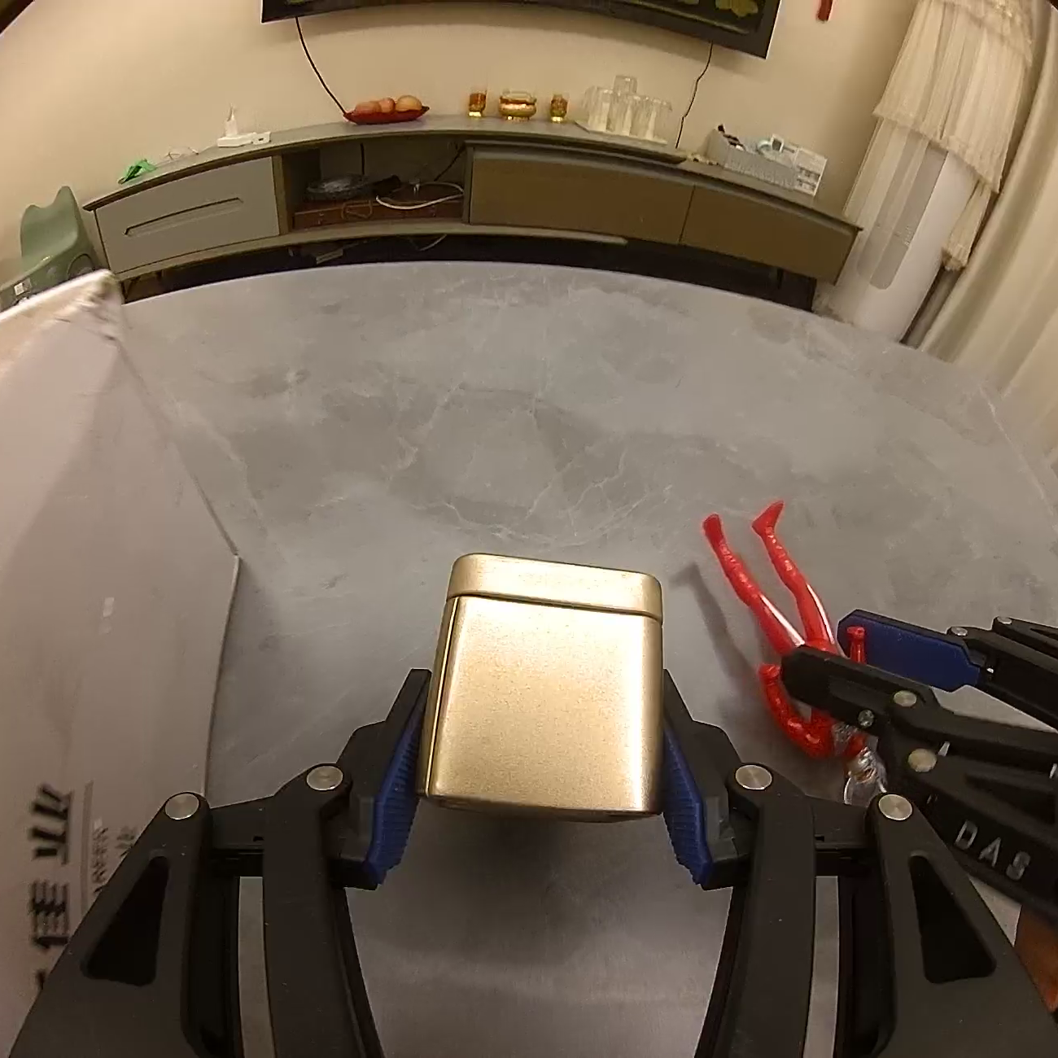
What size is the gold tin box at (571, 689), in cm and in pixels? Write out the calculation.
Physical span ≈ 4.4 cm
Opposite edges: (433, 677), (661, 697)
Span in the image = √((661 - 433)² + (697 - 677)²) = 229 px
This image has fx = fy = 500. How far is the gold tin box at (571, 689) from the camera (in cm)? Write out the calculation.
Depth = focal length · physical span / span in the image = 500 · 4.4 / 229 = 9.6 cm
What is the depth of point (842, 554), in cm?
20.7
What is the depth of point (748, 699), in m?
0.16
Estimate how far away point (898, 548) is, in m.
0.22
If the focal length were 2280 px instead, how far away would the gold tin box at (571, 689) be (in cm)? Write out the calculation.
Depth = focal length · physical span / span in the image = 2280 · 4.4 / 229 = 43.8 cm
